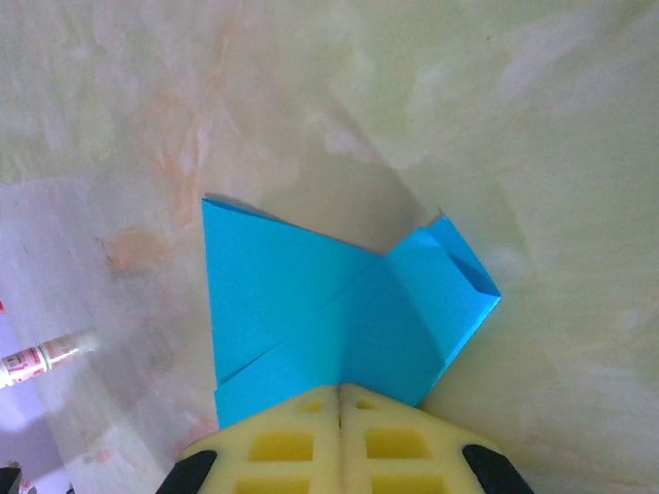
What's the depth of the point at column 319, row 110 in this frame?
Roughly 0.076 m.
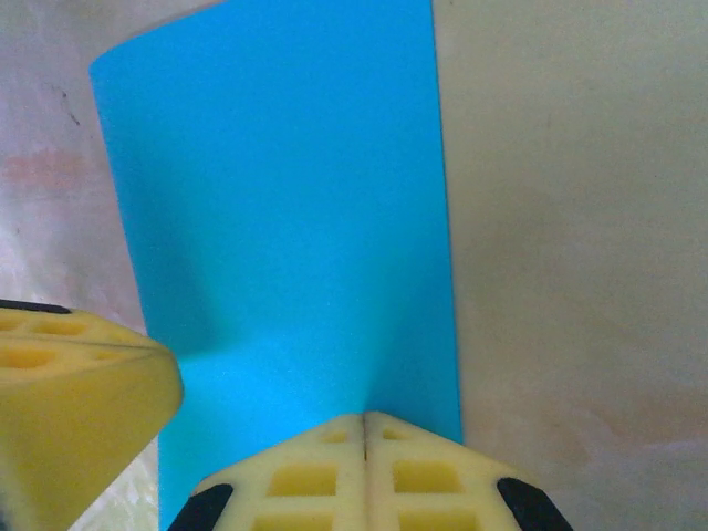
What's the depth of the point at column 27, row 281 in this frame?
Roughly 0.191 m.
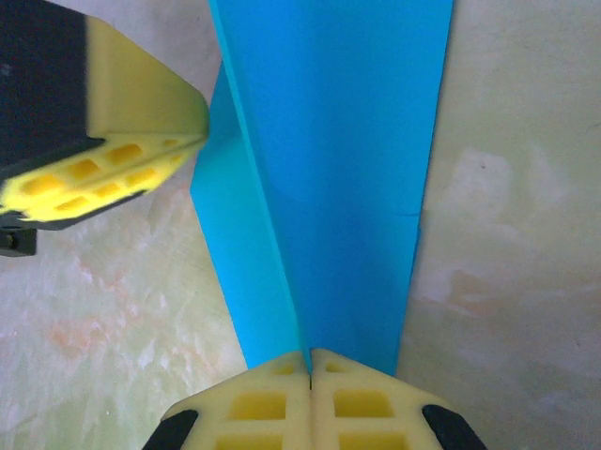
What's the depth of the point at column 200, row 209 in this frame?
Roughly 0.149 m.
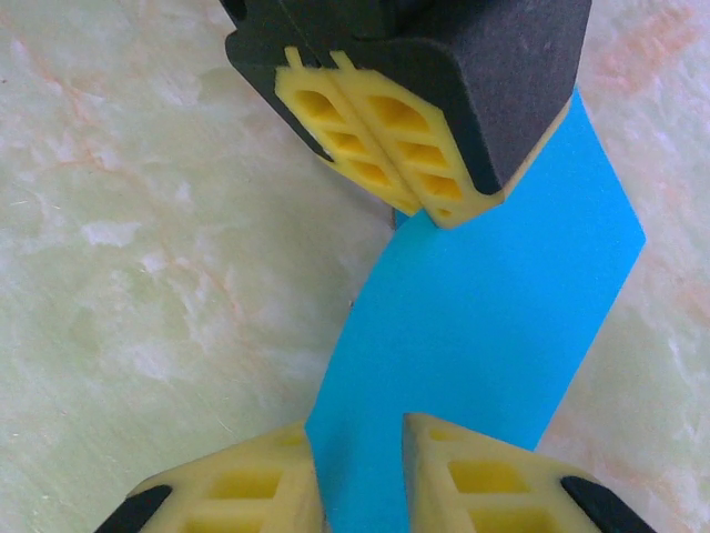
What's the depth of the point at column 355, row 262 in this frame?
Roughly 0.150 m.
